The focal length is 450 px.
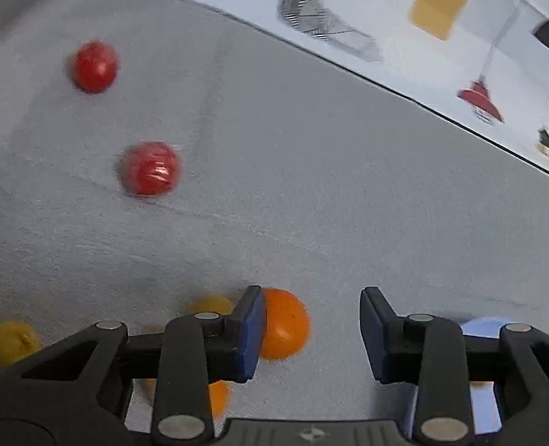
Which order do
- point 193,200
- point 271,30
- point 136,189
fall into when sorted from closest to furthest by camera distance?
point 136,189, point 193,200, point 271,30

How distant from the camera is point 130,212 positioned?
25.0cm

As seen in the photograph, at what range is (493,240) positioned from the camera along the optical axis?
38.5cm

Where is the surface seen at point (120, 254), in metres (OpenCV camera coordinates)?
(-0.084, 0.018, 0.235)

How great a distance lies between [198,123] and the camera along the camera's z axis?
0.303 meters

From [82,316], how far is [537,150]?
22.15 inches

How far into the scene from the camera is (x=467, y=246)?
366 mm

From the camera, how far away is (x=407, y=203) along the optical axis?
0.359 meters

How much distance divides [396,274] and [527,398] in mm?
255

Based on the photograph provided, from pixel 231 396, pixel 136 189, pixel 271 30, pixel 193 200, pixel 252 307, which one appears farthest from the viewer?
pixel 271 30

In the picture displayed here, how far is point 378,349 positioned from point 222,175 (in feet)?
0.672

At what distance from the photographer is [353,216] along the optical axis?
32.5cm

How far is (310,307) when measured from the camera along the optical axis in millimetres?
273

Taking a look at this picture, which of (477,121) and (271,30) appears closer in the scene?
(271,30)

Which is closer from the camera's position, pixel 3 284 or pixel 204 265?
pixel 3 284

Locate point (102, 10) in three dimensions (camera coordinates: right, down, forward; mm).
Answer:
(-142, -166, 313)

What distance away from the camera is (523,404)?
6.7 centimetres

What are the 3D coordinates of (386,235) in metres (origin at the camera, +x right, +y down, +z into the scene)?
(0.084, 0.010, 0.332)

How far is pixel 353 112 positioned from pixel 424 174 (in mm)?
86

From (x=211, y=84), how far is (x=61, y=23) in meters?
0.129

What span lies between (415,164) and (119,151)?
25.6 centimetres

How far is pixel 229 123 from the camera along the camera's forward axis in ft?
1.034

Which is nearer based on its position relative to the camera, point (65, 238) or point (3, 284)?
point (3, 284)
